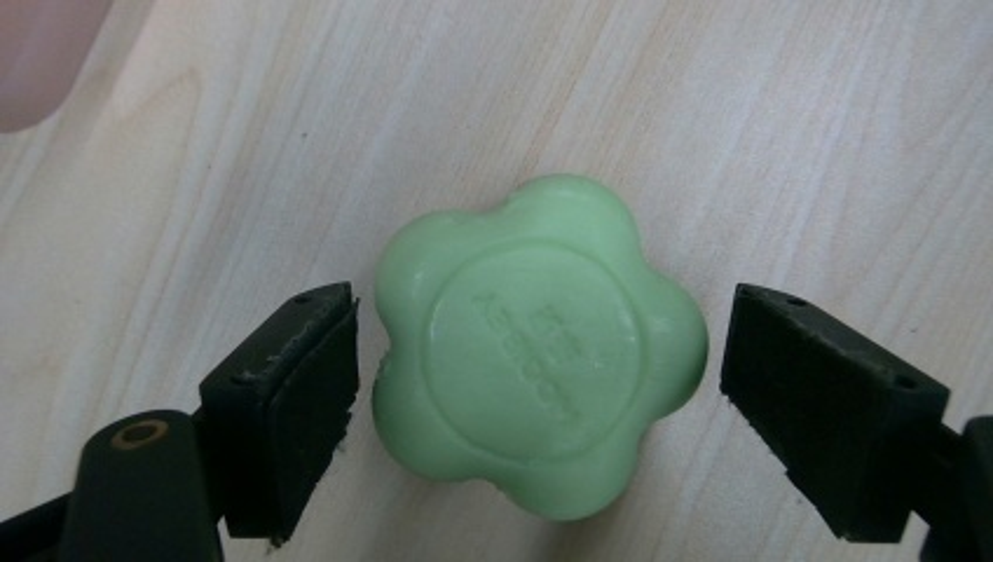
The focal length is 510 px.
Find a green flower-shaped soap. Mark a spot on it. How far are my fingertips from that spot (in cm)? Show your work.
Where the fingertips would meet: at (540, 315), depth: about 11.4 cm
Green flower-shaped soap: at (539, 345), depth: about 8.8 cm
Forward = object depth - fingertip depth = 8.8 - 11.4 = -2.6 cm
Right of the fingertips: about -0.2 cm
Down from the fingertips: about 0.4 cm
Distance = sqrt(forward^2 + right^2 + down^2) = sqrt((-2.6)^2 + (-0.2)^2 + 0.4^2) = 2.6 cm
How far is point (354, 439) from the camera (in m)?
0.12
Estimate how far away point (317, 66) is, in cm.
12.4
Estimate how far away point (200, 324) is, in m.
0.12
